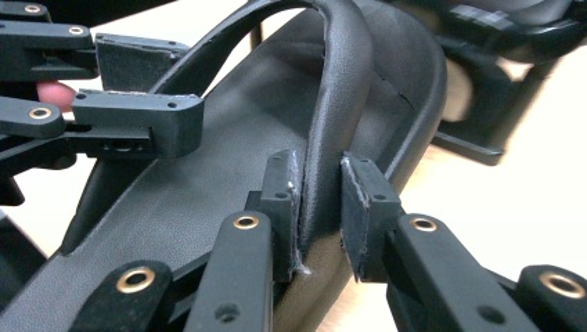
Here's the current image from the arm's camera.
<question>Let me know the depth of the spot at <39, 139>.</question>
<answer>3.2 inches</answer>
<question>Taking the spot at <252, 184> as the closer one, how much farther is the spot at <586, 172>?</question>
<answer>4.1 inches</answer>
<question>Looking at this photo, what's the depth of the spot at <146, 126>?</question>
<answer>3.6 inches</answer>
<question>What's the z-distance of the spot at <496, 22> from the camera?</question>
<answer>7.1 inches</answer>
